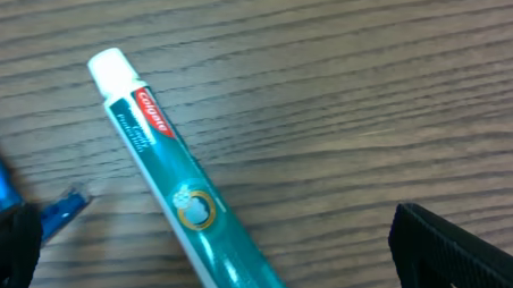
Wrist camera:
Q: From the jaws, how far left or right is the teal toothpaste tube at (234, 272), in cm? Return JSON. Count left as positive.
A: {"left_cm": -0.9}
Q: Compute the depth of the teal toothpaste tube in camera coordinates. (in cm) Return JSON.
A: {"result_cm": 14.2}
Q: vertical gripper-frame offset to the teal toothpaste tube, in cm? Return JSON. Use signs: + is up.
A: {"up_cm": -5.2}
